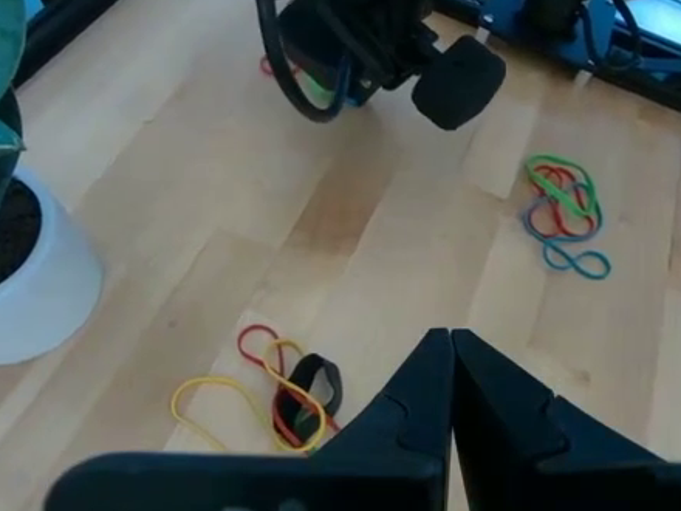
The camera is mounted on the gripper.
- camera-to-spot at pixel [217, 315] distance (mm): 336
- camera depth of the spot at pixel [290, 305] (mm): 342
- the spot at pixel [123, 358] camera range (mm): 318
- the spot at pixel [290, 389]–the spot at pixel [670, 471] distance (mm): 274
